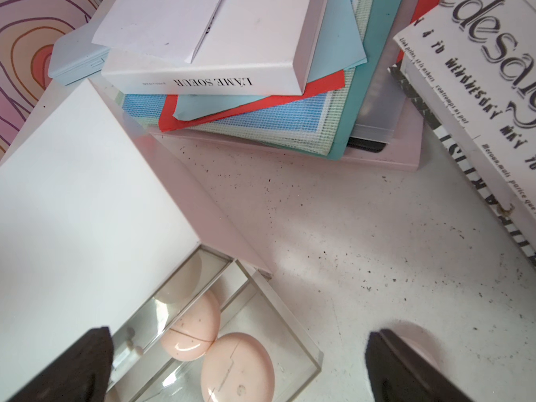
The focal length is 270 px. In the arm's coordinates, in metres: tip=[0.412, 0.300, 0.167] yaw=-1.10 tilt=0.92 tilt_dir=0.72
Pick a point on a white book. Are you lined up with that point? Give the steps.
White book: pixel (210, 81)
Spot straight below the gripper: (301, 330)
Error right in the picture ≈ -0.071 m
Error up in the picture ≈ 0.226 m
Picture right, in the arm's axes = (cos(yaw), sin(yaw)) = (cos(-1.10), sin(-1.10)) = (0.454, -0.891)
Picture up, in the arm's axes = (-sin(yaw), cos(yaw)) = (0.891, 0.454)
Move = error right × picture right + error up × picture up = -0.071 × (0.454, -0.891) + 0.226 × (0.891, 0.454) = (0.169, 0.166) m
Goal = tip + move = (0.412, 0.300) + (0.169, 0.166) = (0.581, 0.466) m
Distance to move = √(0.169² + 0.166²) = 0.237 m
Lined up (within 0.02 m)? 0.237 ≥ 0.02, so no
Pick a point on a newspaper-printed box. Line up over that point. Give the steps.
Newspaper-printed box: pixel (534, 121)
Spot straight below the gripper: (301, 330)
Error right in the picture ≈ 0.163 m
Error up in the picture ≈ 0.115 m
Picture right, in the arm's axes = (cos(yaw), sin(yaw)) = (cos(-1.10), sin(-1.10)) = (0.454, -0.891)
Picture up, in the arm's axes = (-sin(yaw), cos(yaw)) = (0.891, 0.454)
Move = error right × picture right + error up × picture up = 0.163 × (0.454, -0.891) + 0.115 × (0.891, 0.454) = (0.176, -0.093) m
Goal = tip + move = (0.412, 0.300) + (0.176, -0.093) = (0.588, 0.207) m
Distance to move = √(0.176² + (-0.093)²) = 0.199 m
Lined up before moving (within 0.02 m)? 0.199 ≥ 0.02, so no
